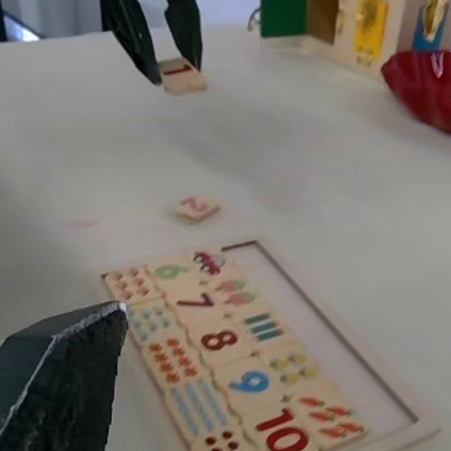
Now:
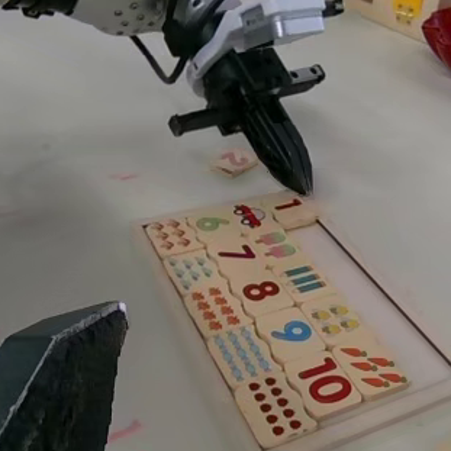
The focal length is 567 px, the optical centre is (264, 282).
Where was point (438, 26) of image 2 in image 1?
[397, 69]
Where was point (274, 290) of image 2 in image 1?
[233, 339]
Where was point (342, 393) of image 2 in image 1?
[299, 445]
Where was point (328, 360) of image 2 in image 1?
[286, 411]
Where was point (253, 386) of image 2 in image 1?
[209, 441]
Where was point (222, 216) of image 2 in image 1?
[182, 264]
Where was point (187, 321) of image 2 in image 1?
[144, 374]
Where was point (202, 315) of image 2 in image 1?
[159, 367]
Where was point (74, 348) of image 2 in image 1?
on the gripper
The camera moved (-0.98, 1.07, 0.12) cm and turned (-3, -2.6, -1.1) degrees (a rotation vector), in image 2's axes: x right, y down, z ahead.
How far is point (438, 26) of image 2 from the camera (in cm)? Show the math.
In image 1: (397, 69)
Lens distortion: small
Corrected for the turn = (397, 69) rotated by (3, 2.6, 1.1) degrees = (432, 35)
Parallax in y = 35 - 26 = 9 px, too small to triangulate
Depth ~ 64.1 cm
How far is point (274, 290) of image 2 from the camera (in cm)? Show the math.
In image 1: (233, 339)
Lens distortion: small
Corrected for the turn = (233, 339) rotated by (3, 2.6, 1.1) degrees = (258, 309)
Parallax in y = 309 - 290 = 19 px
Pixels from centre = 309 - 282 = 27 px
Depth = (focal length * move down - pixels from centre * move ahead) / parallax = (567 * 1.07 - 27 * 0.12) / 19 = (606.69 - 3.24) / 19 = 603.45 / 19 = 31.8 cm
